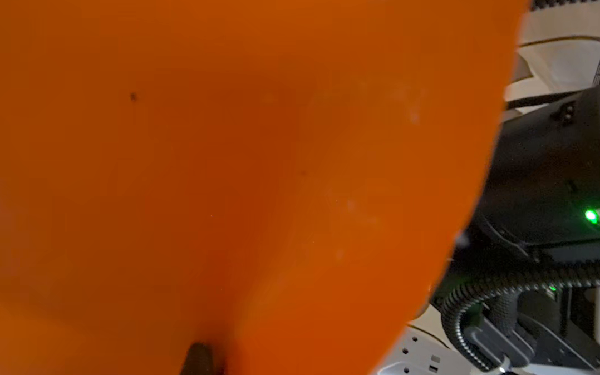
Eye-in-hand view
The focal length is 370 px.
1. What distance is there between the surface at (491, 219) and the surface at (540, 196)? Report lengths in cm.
approx. 2.4 cm
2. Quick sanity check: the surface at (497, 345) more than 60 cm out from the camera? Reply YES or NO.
NO
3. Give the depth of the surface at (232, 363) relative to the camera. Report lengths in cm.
approx. 8.9 cm
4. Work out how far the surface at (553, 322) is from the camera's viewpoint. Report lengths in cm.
approx. 25.4 cm
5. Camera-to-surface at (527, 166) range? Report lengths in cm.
approx. 18.3 cm
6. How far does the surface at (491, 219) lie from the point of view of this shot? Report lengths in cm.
approx. 20.2 cm
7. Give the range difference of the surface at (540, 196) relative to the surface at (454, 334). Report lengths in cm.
approx. -5.8 cm
